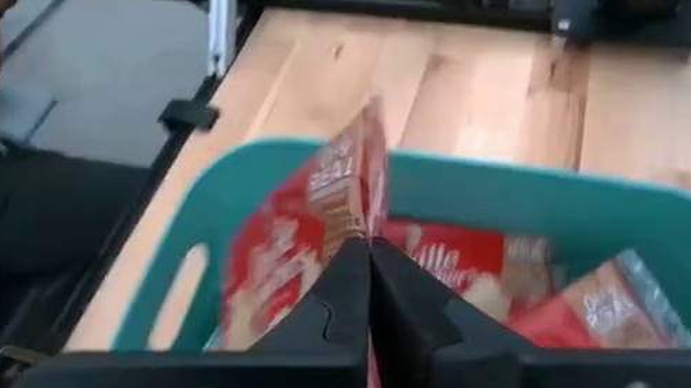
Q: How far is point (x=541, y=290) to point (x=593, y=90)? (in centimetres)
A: 20.2 centimetres
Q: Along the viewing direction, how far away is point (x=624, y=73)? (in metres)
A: 0.374 metres
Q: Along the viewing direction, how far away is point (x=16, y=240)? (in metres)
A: 0.564 metres
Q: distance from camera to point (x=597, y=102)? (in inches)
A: 14.4 inches
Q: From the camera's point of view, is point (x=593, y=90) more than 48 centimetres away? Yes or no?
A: no
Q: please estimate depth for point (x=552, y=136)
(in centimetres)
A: 35.8 centimetres
